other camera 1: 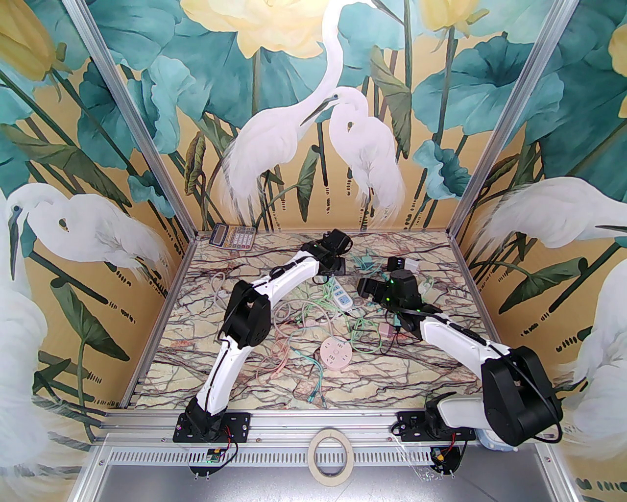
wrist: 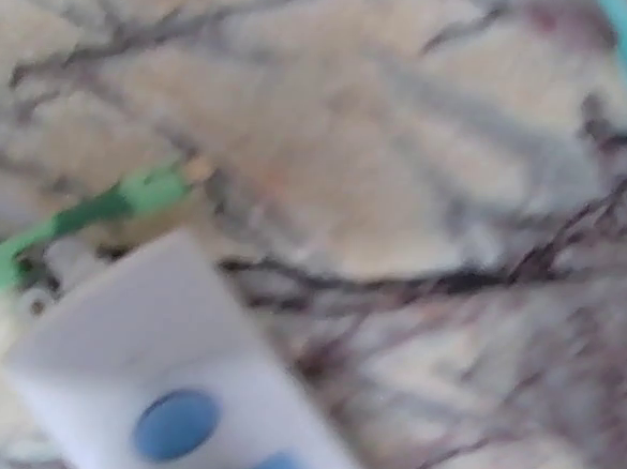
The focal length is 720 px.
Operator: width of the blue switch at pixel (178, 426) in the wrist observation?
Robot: 13mm
